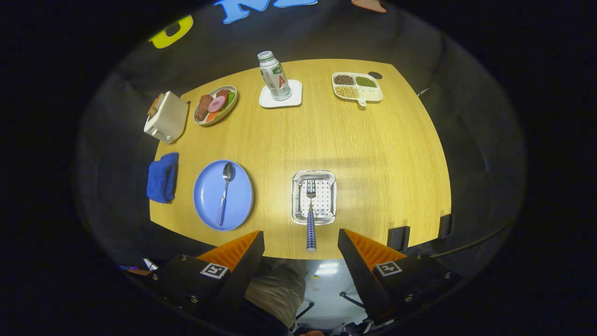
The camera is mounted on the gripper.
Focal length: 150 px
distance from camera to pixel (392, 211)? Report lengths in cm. It's about 30.1cm away.
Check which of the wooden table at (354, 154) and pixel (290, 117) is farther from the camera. It's pixel (290, 117).
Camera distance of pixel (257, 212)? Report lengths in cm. Maybe 35.4cm.
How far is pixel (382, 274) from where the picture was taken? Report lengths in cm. I'd say 5.9cm.
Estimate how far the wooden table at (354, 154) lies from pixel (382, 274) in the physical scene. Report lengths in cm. ~32.7cm
